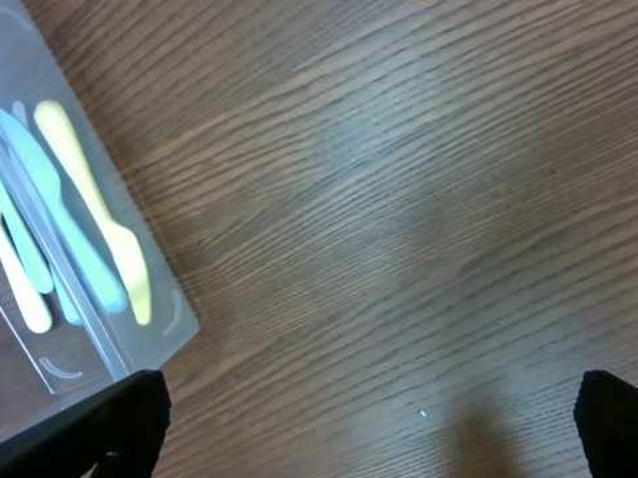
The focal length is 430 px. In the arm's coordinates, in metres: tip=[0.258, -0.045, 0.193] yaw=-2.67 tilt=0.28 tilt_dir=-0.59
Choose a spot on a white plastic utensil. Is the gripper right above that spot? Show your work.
White plastic utensil: pixel (31, 304)
Spot straight below the gripper: (408, 234)
Gap right in the picture ≈ -0.300 m
Gap up in the picture ≈ -0.065 m
Picture right, in the arm's axes = (cos(yaw), sin(yaw)) = (cos(-2.67), sin(-2.67)) = (-0.891, -0.454)
Picture up, in the arm's axes = (-sin(yaw), cos(yaw)) = (0.454, -0.891)
Move = gap right × picture right + gap up × picture up = -0.300 × (-0.891, -0.454) + (-0.065) × (0.454, -0.891) = (0.238, 0.194) m
Goal = tip + move = (0.258, -0.045) + (0.238, 0.194) = (0.496, 0.149) m
Length of the move = √(0.238² + 0.194²) = 0.307 m
Lined up (within 0.02 m)? 0.307 ≥ 0.02, so no
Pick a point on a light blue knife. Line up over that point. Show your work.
Light blue knife: pixel (105, 284)
Spot straight below the gripper: (408, 234)
Gap right in the picture ≈ -0.229 m
Gap up in the picture ≈ -0.044 m
Picture right, in the arm's axes = (cos(yaw), sin(yaw)) = (cos(-2.67), sin(-2.67)) = (-0.891, -0.454)
Picture up, in the arm's axes = (-sin(yaw), cos(yaw)) = (0.454, -0.891)
Move = gap right × picture right + gap up × picture up = -0.229 × (-0.891, -0.454) + (-0.044) × (0.454, -0.891) = (0.184, 0.143) m
Goal = tip + move = (0.258, -0.045) + (0.184, 0.143) = (0.442, 0.098) m
Length of the move = √(0.184² + 0.143²) = 0.233 m
Already lined up (within 0.02 m)? 0.233 ≥ 0.02, so no
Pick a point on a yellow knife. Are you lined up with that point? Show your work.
Yellow knife: pixel (52, 118)
Spot straight below the gripper: (408, 234)
Gap right in the picture ≈ -0.255 m
Gap up in the picture ≈ 0.079 m
Picture right, in the arm's axes = (cos(yaw), sin(yaw)) = (cos(-2.67), sin(-2.67)) = (-0.891, -0.454)
Picture up, in the arm's axes = (-sin(yaw), cos(yaw)) = (0.454, -0.891)
Move = gap right × picture right + gap up × picture up = -0.255 × (-0.891, -0.454) + 0.079 × (0.454, -0.891) = (0.263, 0.045) m
Goal = tip + move = (0.258, -0.045) + (0.263, 0.045) = (0.521, 0.000) m
Length of the move = √(0.263² + 0.045²) = 0.267 m
Lined up (within 0.02 m)? 0.267 ≥ 0.02, so no
